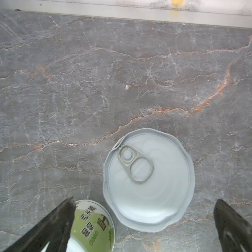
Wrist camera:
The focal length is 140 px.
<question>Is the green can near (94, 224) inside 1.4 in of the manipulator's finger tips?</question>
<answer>nope</answer>
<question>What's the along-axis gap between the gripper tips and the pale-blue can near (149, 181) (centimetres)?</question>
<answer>approximately 2.2 cm</answer>
